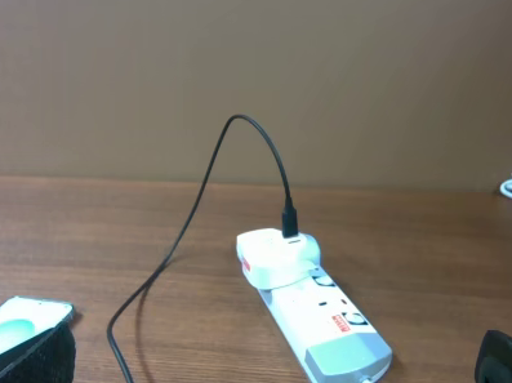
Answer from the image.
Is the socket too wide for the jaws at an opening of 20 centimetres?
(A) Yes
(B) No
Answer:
B
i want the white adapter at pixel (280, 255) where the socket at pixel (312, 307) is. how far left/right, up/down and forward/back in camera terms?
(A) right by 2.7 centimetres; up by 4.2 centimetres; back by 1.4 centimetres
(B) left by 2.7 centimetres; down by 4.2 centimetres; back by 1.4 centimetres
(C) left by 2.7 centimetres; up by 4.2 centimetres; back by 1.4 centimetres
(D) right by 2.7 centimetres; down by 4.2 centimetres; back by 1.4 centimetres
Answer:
D
